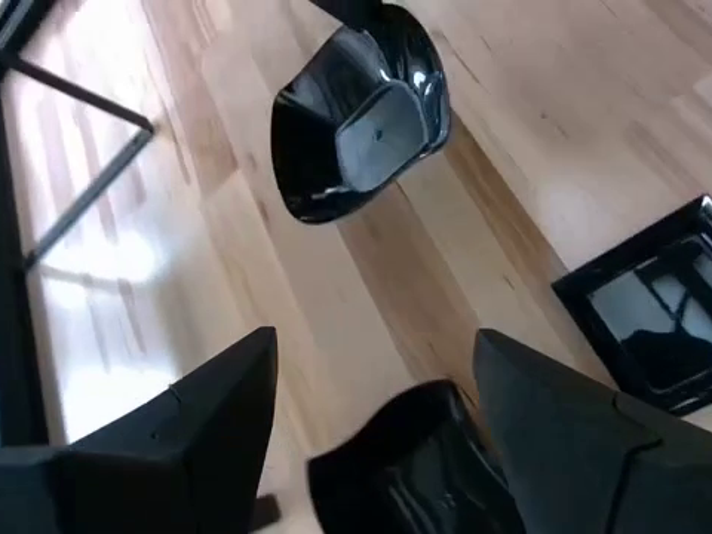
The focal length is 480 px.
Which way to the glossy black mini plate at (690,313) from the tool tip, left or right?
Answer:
Right, I think.
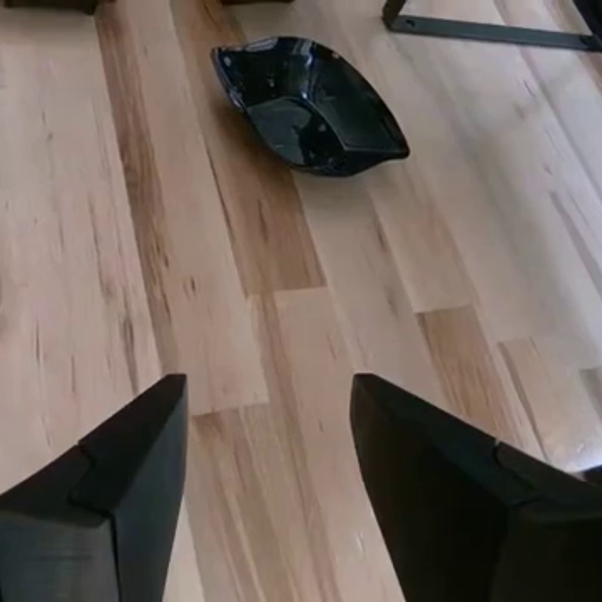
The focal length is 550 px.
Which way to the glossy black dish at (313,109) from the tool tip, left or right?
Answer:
Right, I think.
